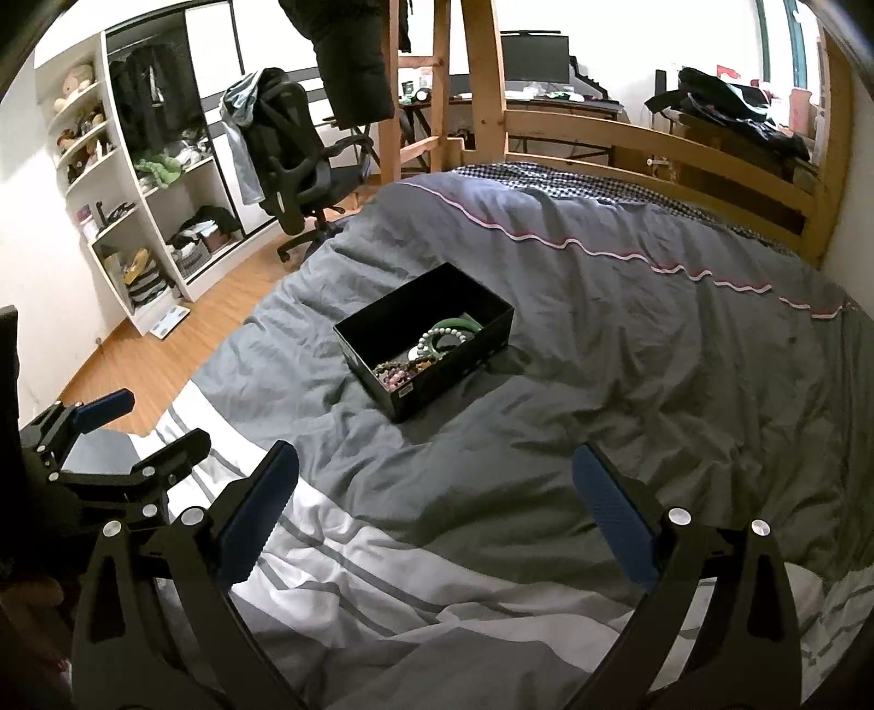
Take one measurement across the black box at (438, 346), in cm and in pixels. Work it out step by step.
Real size ≈ 13.5 cm
Edge pixels: (397, 288), (461, 379)
Size in the image = √((461 − 397)² + (379 − 288)²) = 111 px
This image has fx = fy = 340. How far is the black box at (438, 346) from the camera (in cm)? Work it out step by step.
Depth = focal length × real size / size in the image = 340 × 13.5 / 111 = 41.4 cm
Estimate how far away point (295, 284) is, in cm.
45.0
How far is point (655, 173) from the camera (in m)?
1.33
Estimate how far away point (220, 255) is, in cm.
183.0
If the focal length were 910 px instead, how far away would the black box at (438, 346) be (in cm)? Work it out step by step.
Depth = focal length × real size / size in the image = 910 × 13.5 / 111 = 110.7 cm
